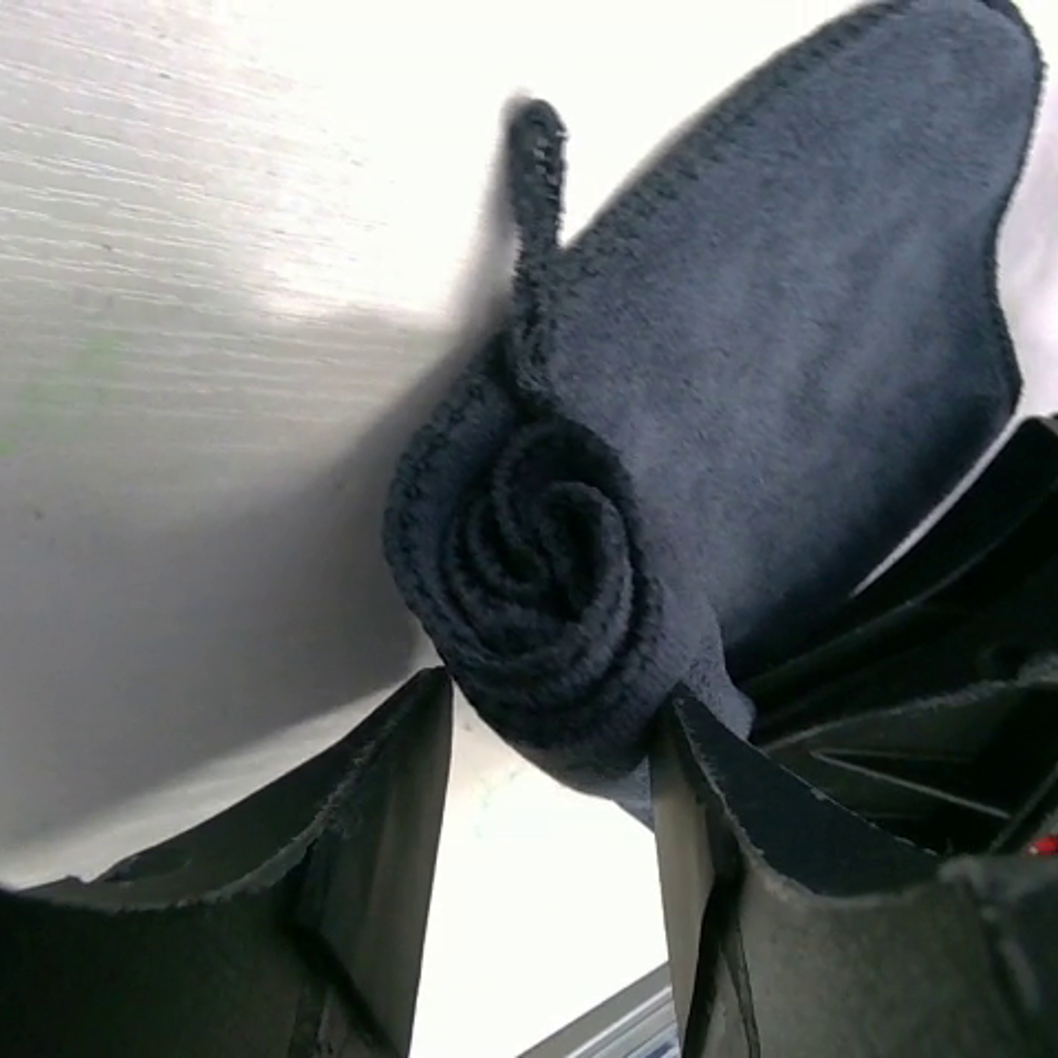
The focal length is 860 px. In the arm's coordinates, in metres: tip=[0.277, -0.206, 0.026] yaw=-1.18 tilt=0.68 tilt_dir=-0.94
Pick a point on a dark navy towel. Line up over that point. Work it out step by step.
Dark navy towel: pixel (728, 395)
Going straight down, the gripper lands at: (551, 677)
Error right in the picture ≈ 0.050 m
Error up in the picture ≈ 0.032 m
Picture right, in the arm's axes = (cos(yaw), sin(yaw)) = (cos(-1.18), sin(-1.18)) = (0.381, -0.925)
Picture up, in the arm's axes = (-sin(yaw), cos(yaw)) = (0.925, 0.381)
Move = error right × picture right + error up × picture up = 0.050 × (0.381, -0.925) + 0.032 × (0.925, 0.381) = (0.049, -0.034) m
Goal = tip + move = (0.277, -0.206) + (0.049, -0.034) = (0.326, -0.240) m
Length of the move = √(0.049² + (-0.034)²) = 0.060 m
Lined up to begin with (within 0.02 m)? 0.060 ≥ 0.02, so no
